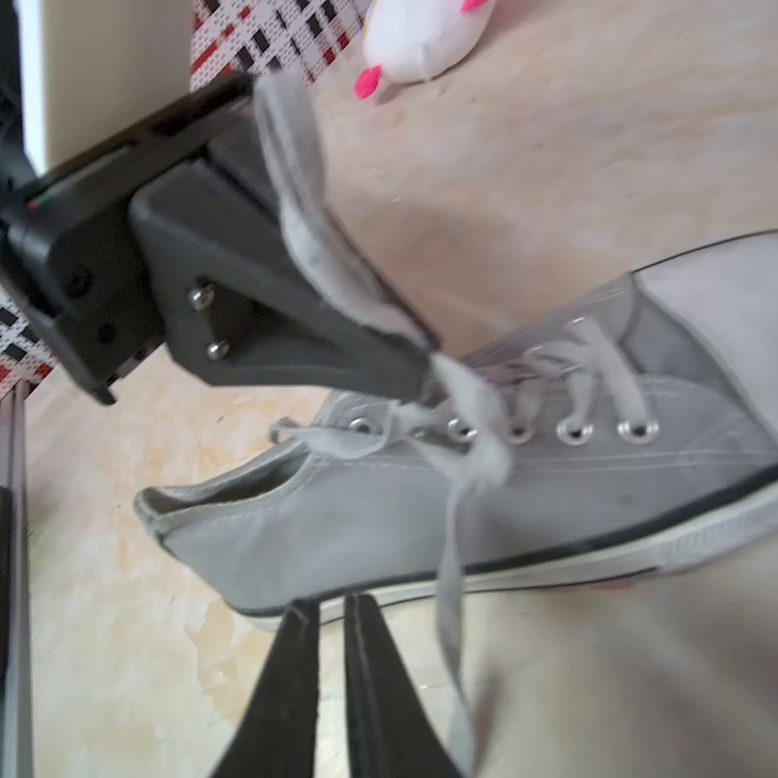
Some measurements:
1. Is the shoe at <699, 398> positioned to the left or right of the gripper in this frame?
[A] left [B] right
[B] right
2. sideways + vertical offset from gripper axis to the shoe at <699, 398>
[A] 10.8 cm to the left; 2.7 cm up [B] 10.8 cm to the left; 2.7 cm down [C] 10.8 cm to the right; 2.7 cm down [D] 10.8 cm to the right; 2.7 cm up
[D] 10.8 cm to the right; 2.7 cm up
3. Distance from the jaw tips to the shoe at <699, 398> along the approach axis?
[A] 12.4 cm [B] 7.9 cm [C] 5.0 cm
[C] 5.0 cm
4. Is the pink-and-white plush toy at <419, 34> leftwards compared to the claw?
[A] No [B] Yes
[A] No
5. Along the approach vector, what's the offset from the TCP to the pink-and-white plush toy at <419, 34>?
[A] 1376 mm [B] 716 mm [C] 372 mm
[C] 372 mm
